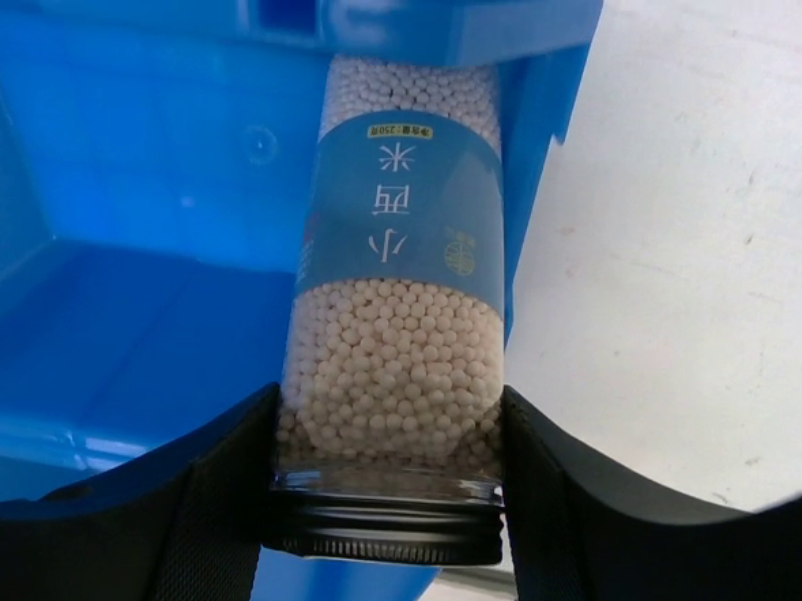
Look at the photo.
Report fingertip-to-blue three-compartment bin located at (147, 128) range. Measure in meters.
0.166 m
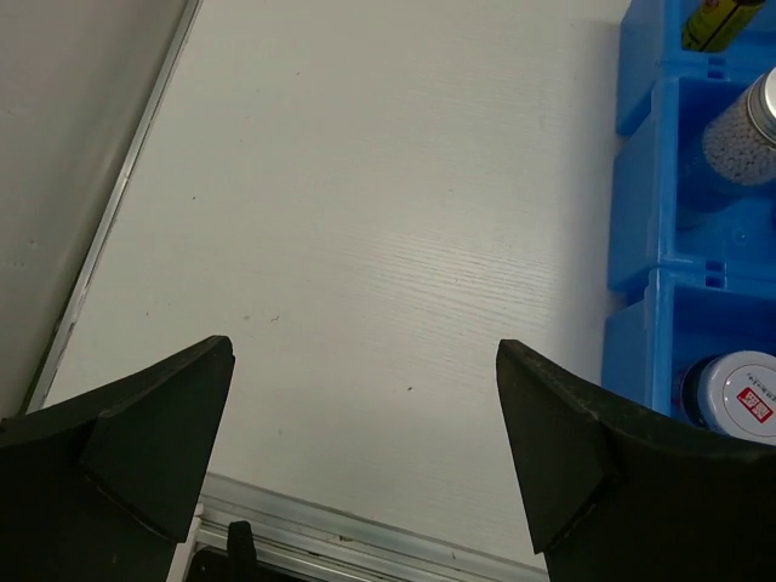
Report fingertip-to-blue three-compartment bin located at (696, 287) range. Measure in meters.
0.251 m
